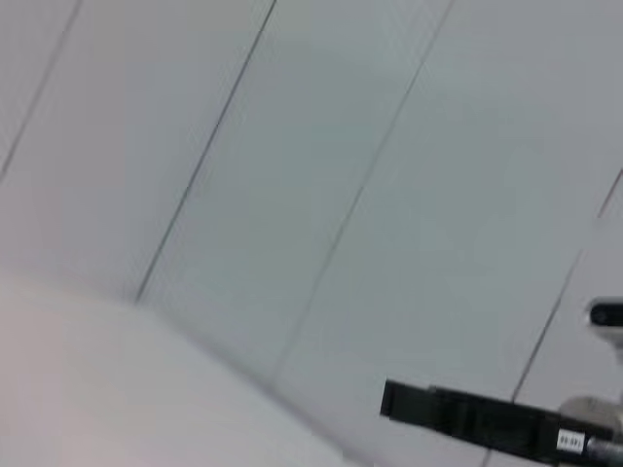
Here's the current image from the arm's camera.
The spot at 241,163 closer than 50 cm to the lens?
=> Nope.
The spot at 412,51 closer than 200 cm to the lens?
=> Yep.
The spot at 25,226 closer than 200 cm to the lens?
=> Yep.
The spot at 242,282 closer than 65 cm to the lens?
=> Nope.
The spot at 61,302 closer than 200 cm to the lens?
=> Yep.
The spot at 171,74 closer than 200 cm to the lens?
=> Yep.
